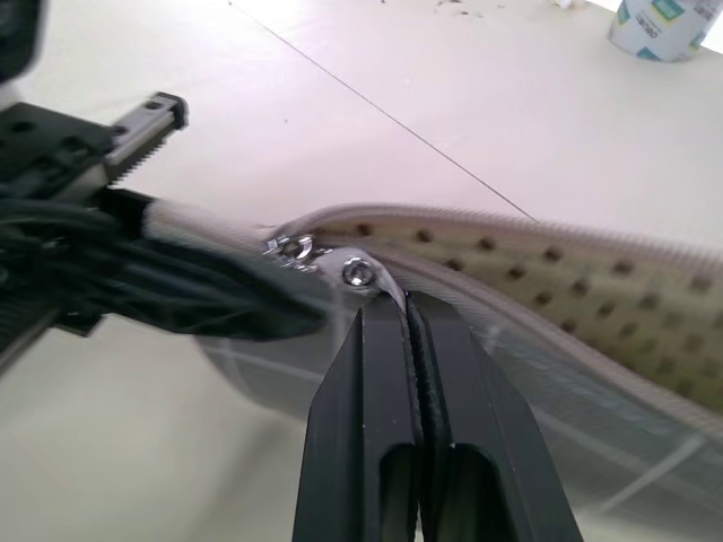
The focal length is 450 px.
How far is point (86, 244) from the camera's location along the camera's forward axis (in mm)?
116

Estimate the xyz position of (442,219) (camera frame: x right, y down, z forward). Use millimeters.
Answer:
(19, -12, 101)

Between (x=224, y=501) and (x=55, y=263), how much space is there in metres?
0.104

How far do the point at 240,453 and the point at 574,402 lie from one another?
0.126 metres

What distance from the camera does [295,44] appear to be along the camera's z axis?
419 millimetres

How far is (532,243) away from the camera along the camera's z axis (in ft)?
0.314

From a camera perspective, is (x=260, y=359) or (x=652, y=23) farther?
(x=652, y=23)

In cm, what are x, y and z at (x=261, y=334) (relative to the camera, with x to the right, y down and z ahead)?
(-2.4, 1.6, 11.4)

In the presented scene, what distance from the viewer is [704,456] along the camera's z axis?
9.8 cm

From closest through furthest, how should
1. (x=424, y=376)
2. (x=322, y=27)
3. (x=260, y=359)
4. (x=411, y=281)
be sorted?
(x=424, y=376) → (x=411, y=281) → (x=260, y=359) → (x=322, y=27)

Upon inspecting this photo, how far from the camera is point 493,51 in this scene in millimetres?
438

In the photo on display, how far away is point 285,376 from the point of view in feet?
0.472

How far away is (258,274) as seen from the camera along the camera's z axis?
4.31 inches

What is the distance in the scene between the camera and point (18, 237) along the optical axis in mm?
108

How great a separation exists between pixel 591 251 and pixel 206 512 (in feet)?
0.507

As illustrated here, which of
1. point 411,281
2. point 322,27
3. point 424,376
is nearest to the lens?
point 424,376

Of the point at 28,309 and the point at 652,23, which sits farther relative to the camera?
the point at 652,23

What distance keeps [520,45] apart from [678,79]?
0.151 metres

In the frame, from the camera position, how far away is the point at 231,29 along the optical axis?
1.406ft

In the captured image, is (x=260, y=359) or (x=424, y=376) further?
(x=260, y=359)

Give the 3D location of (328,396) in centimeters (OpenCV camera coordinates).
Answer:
(-0.4, 1.9, 6.7)

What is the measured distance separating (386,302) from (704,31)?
1.852 ft
